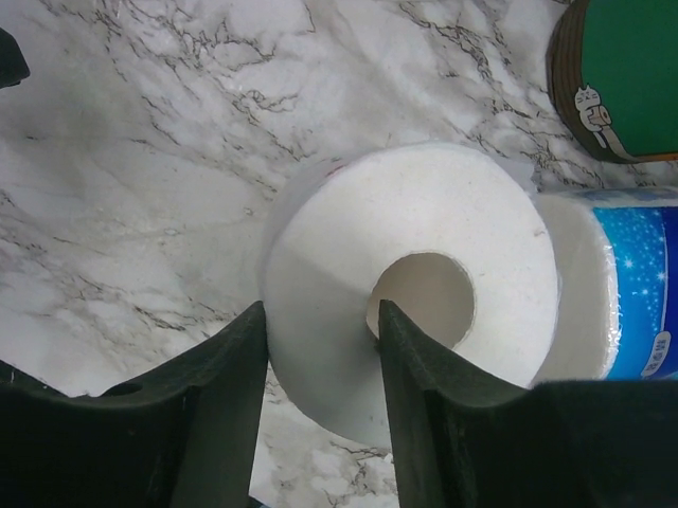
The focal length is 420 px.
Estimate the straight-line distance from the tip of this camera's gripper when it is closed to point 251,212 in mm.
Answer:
109

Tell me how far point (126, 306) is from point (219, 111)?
4.78 inches

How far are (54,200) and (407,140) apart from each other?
0.197m

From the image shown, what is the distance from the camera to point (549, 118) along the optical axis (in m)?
0.260

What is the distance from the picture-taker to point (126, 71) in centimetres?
21.2

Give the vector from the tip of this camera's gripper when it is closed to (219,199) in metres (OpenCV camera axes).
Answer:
(-0.062, -0.052, 0.084)

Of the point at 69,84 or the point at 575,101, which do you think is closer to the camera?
the point at 69,84

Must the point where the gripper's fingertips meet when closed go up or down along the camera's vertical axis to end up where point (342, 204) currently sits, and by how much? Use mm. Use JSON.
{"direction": "up", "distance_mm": 36}

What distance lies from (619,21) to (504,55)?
0.192ft

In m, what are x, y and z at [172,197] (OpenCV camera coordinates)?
(-0.094, -0.033, 0.229)

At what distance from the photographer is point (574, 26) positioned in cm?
23.1

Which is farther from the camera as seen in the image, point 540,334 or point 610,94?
point 610,94

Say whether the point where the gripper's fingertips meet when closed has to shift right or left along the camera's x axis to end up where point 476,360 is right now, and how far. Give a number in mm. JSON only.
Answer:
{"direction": "right", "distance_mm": 55}

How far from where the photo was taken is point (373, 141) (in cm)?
24.3

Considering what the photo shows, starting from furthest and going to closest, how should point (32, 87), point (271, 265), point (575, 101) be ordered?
point (575, 101) > point (32, 87) > point (271, 265)

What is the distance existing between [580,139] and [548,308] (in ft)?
0.528

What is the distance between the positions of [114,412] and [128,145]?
0.210 meters

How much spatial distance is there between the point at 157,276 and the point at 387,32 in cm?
19.0

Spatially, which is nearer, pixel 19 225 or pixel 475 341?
pixel 475 341

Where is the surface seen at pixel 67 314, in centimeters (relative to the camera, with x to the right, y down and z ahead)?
(-15.4, 3.3, 23.0)

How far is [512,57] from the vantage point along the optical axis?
24.8 cm

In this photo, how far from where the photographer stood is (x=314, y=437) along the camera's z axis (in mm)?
273

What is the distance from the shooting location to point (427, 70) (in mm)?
240

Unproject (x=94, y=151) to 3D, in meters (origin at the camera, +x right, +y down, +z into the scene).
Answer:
(-0.130, -0.055, 0.217)

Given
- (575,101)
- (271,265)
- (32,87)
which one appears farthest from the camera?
(575,101)

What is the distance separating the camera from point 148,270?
0.767 ft

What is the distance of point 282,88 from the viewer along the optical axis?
228 millimetres
